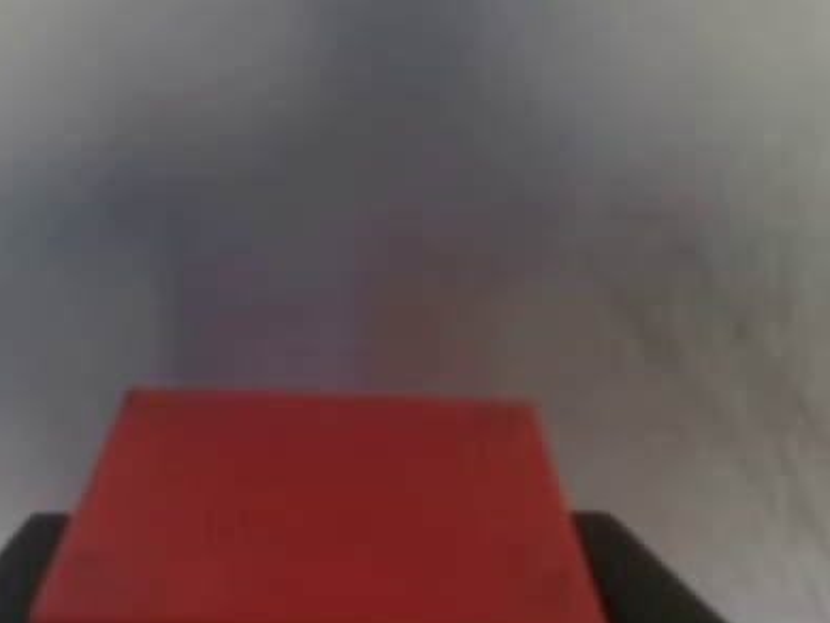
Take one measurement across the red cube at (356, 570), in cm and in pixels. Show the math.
Real span ≈ 4.0 cm
Opposite edges: (50, 570), (587, 570)
Apparent span = 587 - 50 = 537 px
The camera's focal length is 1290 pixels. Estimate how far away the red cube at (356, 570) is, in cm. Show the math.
Depth = focal length · real span / apparent span = 1290 · 4.0 / 537 = 9.6 cm
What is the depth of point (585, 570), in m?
0.10
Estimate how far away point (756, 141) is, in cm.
14.0
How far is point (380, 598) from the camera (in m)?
0.09
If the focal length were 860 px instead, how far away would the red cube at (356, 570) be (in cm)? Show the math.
Depth = focal length · real span / apparent span = 860 · 4.0 / 537 = 6.4 cm
